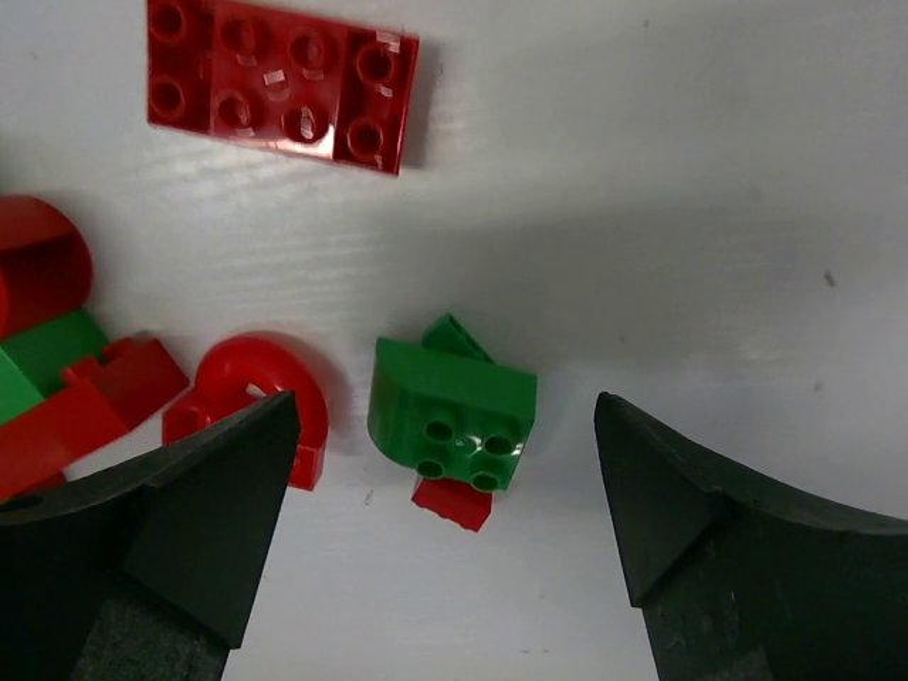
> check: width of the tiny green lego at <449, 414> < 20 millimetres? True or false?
false
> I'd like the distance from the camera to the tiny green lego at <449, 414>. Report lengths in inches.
5.7
